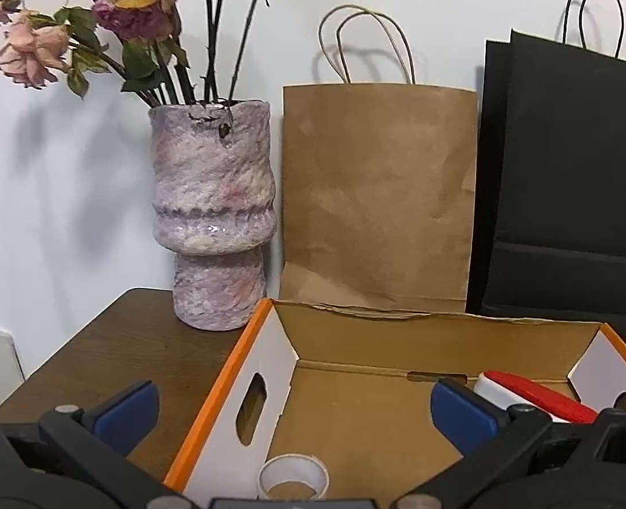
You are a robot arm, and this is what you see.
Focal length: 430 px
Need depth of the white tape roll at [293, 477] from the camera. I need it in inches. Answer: 9.7 inches
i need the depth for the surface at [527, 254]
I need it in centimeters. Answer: 36.8 centimeters
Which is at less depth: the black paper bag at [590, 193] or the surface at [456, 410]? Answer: the surface at [456, 410]
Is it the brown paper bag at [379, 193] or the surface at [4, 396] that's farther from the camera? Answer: the surface at [4, 396]
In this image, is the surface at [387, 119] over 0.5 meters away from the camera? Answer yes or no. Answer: no
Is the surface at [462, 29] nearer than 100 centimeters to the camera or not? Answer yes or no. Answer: yes
